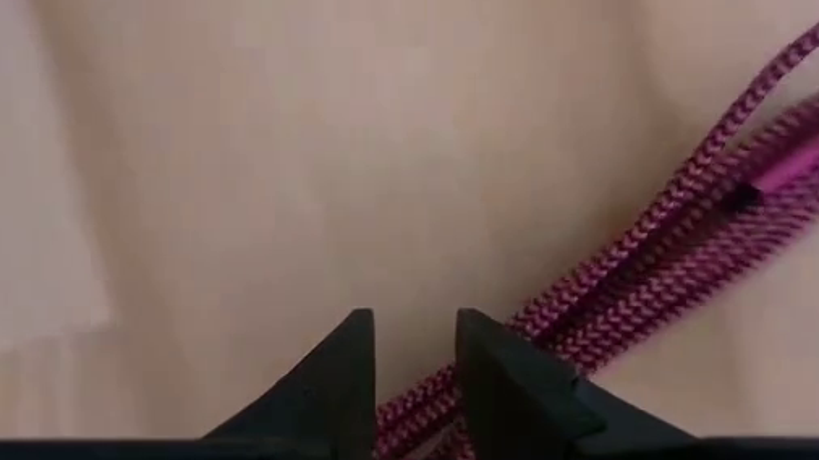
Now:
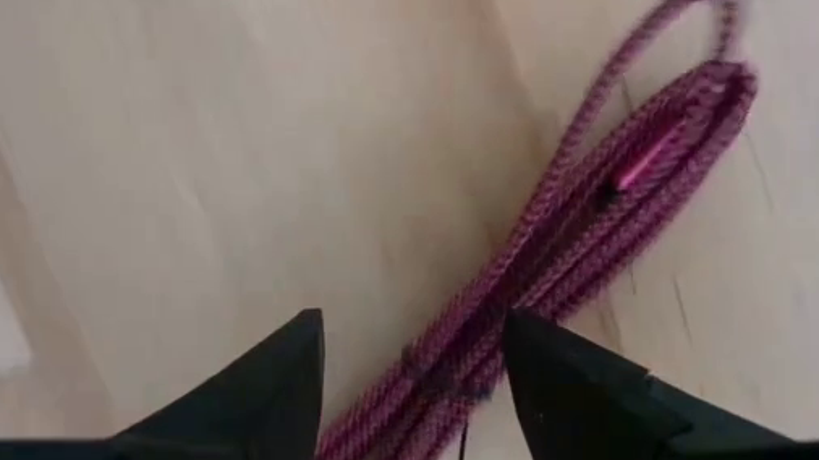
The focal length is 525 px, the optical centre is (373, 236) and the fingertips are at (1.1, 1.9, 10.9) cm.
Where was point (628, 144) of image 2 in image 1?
[775, 148]
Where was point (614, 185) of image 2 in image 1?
[755, 186]
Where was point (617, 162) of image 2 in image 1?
[761, 164]
